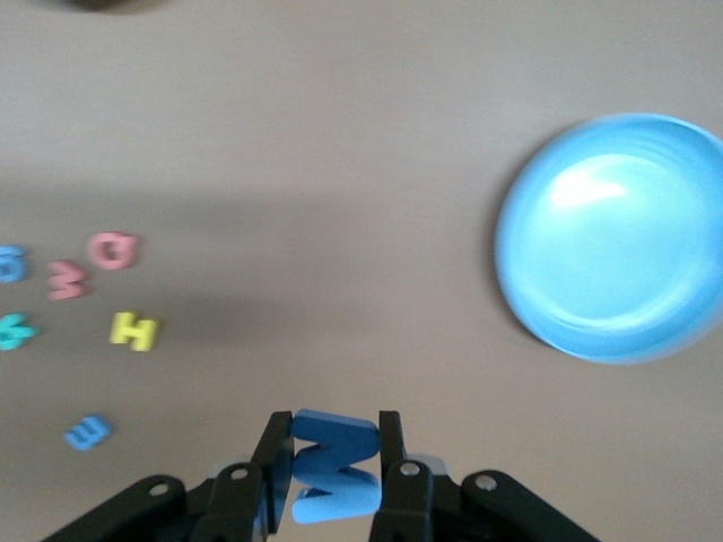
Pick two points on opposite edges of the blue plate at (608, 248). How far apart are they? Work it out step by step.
Actual span ≈ 19.9 cm
Opposite edges: (609, 117), (609, 363)
Span in pixels = 363 − 117 = 246 px
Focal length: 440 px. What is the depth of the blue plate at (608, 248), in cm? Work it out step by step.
Distance = focal length × actual span / span in pixels = 440 × 19.9 / 246 = 35.6 cm
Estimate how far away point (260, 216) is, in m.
0.370
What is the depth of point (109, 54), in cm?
34.4
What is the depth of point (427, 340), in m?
0.391
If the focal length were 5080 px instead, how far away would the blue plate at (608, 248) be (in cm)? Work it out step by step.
Distance = focal length × actual span / span in pixels = 5080 × 19.9 / 246 = 410.9 cm
